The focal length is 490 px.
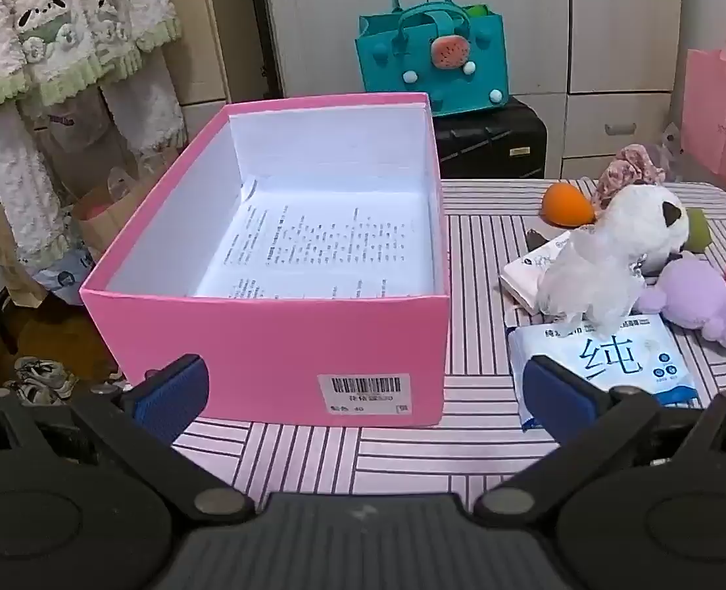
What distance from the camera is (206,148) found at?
1.348ft

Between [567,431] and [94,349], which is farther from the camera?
[94,349]

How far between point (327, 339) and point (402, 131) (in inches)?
11.07

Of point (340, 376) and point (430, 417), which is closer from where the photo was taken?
point (340, 376)

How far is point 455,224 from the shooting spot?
0.456 metres

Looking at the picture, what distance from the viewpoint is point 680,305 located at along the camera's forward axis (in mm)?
307

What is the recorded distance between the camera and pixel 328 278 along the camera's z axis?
406 millimetres

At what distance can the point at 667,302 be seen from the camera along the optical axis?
31.5cm

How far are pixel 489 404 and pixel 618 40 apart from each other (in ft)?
3.680

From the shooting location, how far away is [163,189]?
33.8 cm

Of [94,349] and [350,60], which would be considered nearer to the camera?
[350,60]

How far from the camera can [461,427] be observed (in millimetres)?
293

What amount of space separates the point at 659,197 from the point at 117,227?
3.346ft

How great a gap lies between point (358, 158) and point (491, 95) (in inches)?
23.05

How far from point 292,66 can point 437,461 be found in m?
0.981

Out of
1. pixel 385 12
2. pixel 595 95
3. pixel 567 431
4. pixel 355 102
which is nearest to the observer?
pixel 567 431

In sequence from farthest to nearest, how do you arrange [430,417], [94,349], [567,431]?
1. [94,349]
2. [430,417]
3. [567,431]

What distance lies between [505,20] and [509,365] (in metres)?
0.953

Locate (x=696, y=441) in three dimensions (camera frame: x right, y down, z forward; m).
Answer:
(0.058, 0.027, 0.068)

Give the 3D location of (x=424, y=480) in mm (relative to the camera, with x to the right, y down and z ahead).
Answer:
(35, 108, 268)

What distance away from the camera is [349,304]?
8.88 inches

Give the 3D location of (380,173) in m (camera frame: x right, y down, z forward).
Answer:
(0.018, -0.122, 0.484)

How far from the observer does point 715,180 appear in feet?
3.044
